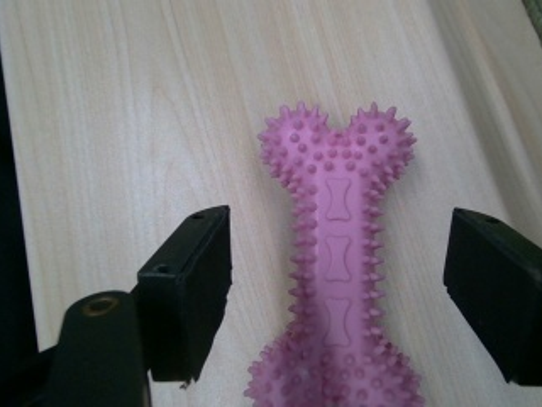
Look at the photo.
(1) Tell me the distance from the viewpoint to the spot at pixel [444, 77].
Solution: 16.1 cm.
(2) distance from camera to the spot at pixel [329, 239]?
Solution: 12.5 cm.
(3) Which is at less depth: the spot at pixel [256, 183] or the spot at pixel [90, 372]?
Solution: The spot at pixel [90, 372].
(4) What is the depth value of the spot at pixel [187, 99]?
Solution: 17.3 cm.
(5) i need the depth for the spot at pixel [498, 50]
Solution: 16.0 cm.
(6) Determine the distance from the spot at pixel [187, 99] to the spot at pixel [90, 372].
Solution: 13.9 cm.
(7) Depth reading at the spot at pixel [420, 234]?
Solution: 14.9 cm.
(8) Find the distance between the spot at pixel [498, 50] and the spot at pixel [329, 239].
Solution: 12.3 cm.
